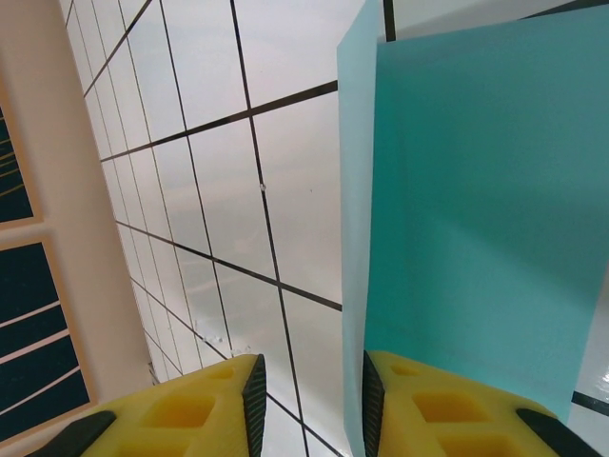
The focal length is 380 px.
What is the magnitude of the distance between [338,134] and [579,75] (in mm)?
85

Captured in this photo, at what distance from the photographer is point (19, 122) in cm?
57.5

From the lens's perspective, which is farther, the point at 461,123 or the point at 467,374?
the point at 467,374

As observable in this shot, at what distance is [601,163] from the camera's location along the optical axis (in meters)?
0.09

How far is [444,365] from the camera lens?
0.460 ft

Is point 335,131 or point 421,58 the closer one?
point 421,58

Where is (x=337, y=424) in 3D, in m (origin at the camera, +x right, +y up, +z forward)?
(0.019, -0.109, 0.214)

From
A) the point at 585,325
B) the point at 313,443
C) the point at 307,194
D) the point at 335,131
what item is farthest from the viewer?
the point at 313,443

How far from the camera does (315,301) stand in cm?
20.0

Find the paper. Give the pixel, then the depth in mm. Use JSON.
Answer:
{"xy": [476, 190], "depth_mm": 113}

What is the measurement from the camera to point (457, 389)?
0.07 m

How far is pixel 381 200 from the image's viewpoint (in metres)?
0.14

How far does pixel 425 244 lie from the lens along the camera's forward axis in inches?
5.25

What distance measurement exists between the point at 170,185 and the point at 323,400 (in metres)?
0.23

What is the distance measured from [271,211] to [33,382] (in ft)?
2.15

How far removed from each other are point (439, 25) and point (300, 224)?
109 mm

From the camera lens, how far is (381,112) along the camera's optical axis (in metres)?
0.13

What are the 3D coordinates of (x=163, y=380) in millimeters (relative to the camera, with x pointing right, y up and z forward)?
(-248, -260, 657)
